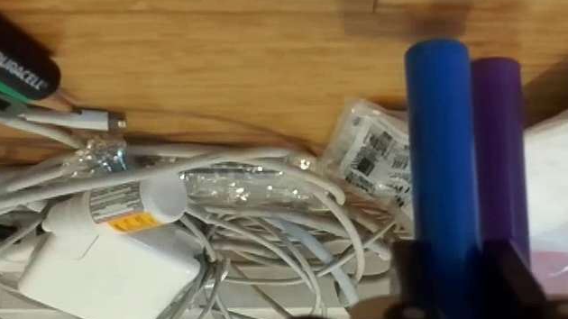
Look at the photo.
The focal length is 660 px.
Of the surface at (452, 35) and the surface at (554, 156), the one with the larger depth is the surface at (554, 156).
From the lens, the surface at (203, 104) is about 24.4 centimetres away.
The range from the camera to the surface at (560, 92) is 22.2 centimetres.
